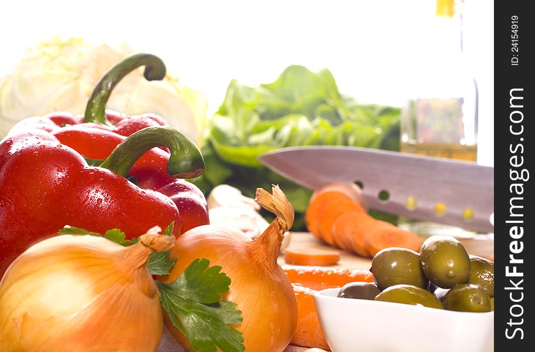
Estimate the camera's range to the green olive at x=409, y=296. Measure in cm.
37.9
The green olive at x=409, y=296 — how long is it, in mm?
26
